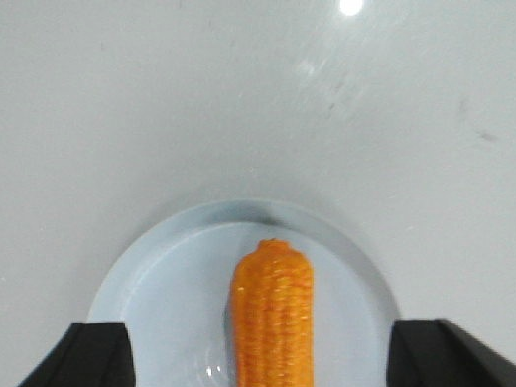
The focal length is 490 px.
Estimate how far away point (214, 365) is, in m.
0.292
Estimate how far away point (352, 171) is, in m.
0.294
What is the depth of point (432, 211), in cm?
29.2
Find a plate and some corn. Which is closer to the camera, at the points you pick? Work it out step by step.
Plate: at (167, 287), depth ≈ 29.5 cm
Corn: at (270, 293), depth ≈ 24.5 cm
Compare the depths: 24.5 < 29.5
Closer to the camera: corn
